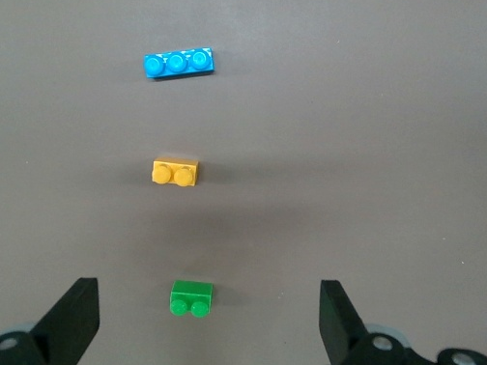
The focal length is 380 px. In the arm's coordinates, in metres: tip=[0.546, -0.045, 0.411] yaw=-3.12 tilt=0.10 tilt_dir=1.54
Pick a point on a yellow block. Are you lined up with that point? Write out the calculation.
Yellow block: pixel (177, 171)
Going straight down, the gripper lands at: (229, 136)
Gap right in the image ≈ -0.075 m
Gap up in the image ≈ -0.041 m
Image right, in the arm's axes = (cos(yaw), sin(yaw)) = (cos(-3.12), sin(-3.12)) = (-1.000, -0.022)
Image up, in the arm's axes = (-sin(yaw), cos(yaw)) = (0.022, -1.000)
Move = gap right * image right + gap up * image up = -0.075 * (-1.000, -0.022) + (-0.041) * (0.022, -1.000) = (0.074, 0.043) m
Goal = tip + move = (0.546, -0.045) + (0.074, 0.043) = (0.620, -0.002) m
Distance to move = sqrt(0.074^2 + 0.043^2) = 0.086 m
Lined up (within 0.02 m)? 0.086 >= 0.02, so no
